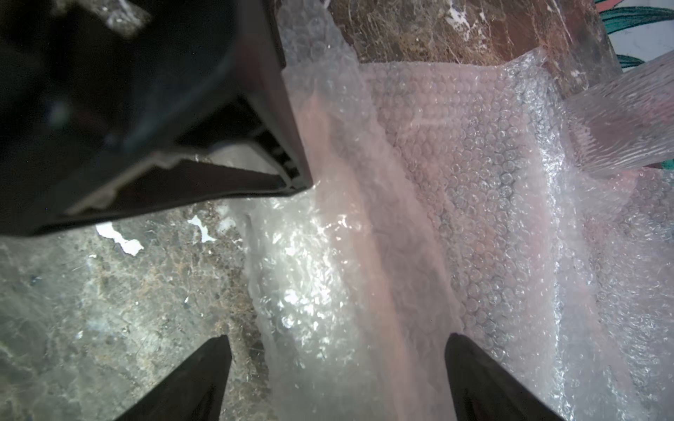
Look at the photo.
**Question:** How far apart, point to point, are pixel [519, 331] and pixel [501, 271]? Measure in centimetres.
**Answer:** Approx. 5.0 centimetres

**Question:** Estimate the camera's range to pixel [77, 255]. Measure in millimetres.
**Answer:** Approx. 127 millimetres

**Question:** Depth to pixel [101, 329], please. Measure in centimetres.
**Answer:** Approx. 12.6 centimetres

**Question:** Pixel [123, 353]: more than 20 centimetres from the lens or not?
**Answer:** No

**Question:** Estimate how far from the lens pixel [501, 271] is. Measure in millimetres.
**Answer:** Approx. 204 millimetres

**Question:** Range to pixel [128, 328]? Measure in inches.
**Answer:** Approx. 5.1 inches

